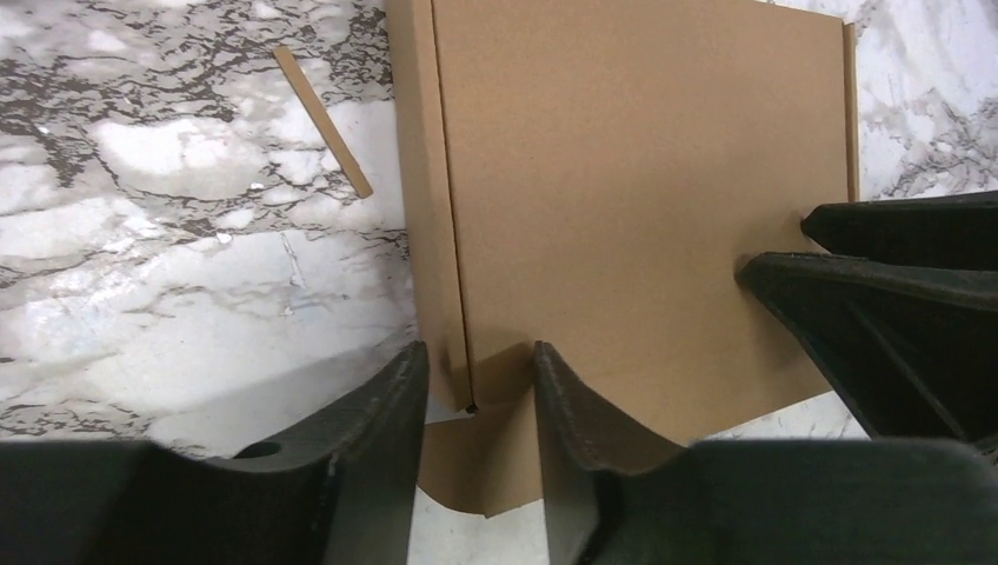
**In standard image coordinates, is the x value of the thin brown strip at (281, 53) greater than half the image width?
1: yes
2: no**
2

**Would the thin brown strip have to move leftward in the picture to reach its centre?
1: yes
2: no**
2

